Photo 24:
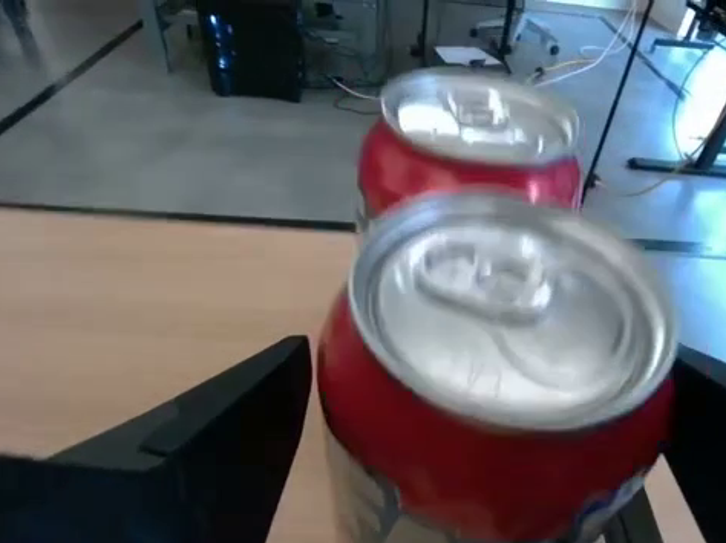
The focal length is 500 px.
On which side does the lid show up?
Right
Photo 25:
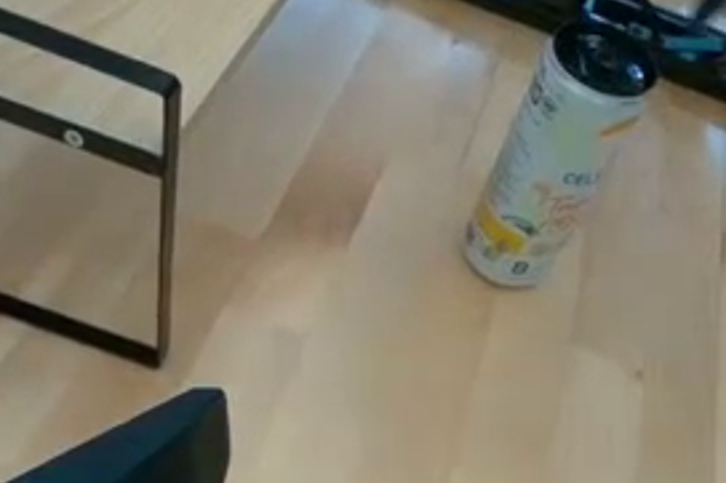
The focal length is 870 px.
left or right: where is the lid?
Right
